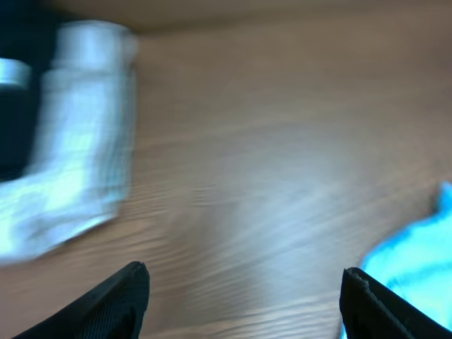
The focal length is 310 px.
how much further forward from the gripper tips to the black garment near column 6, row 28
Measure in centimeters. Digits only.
25
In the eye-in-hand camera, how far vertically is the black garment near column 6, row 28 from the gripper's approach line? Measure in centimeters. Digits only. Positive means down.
-7
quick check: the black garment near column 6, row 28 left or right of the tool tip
left
